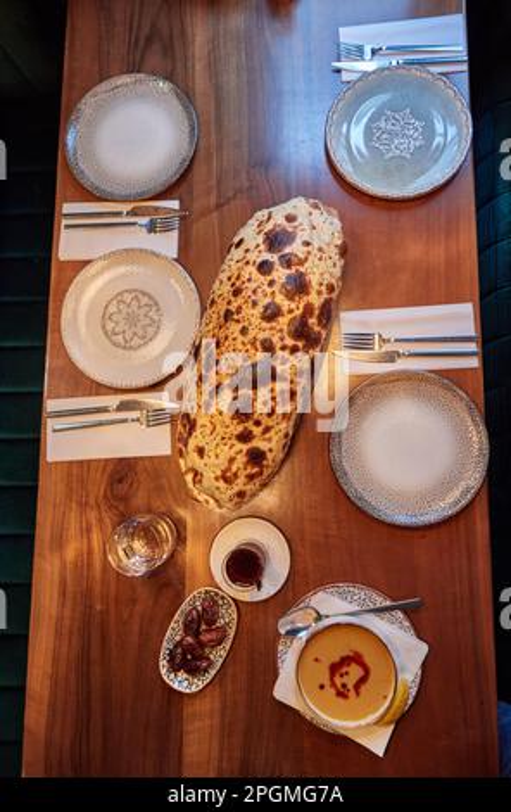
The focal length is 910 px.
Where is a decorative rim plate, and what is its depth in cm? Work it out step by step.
Location: (410, 448)
Edge pixels: (351, 393), (466, 503)
Apparent span = √((466 - 351)² + (503 - 393)²) = 159 px
Real span ≈ 23.9 cm
Depth = focal length · real span / apparent span = 910 · 23.9 / 159 = 136.8 cm
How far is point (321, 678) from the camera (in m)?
1.280
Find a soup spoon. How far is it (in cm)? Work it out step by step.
Location: (315, 617)
Edge pixels: (277, 624), (422, 602)
Apparent span = √((422 - 277)² + (624 - 602)²) = 147 px
Real span ≈ 21.4 cm
Depth = focal length · real span / apparent span = 910 · 21.4 / 147 = 132.5 cm
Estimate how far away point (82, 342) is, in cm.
144.9
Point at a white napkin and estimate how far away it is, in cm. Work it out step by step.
Location: (406, 657)
Edge pixels: (275, 685), (425, 655)
Apparent span = √((425 - 275)² + (685 - 655)²) = 153 px
Real span ≈ 21.9 cm
Depth = focal length · real span / apparent span = 910 · 21.9 / 153 = 130.3 cm
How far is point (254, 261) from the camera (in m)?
1.346
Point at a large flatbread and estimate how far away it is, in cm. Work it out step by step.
Location: (258, 329)
Edge pixels: (209, 505), (302, 197)
Apparent span = √((302 - 209)² + (505 - 197)²) = 322 px
Real span ≈ 46.6 cm
Depth = focal length · real span / apparent span = 910 · 46.6 / 322 = 131.7 cm
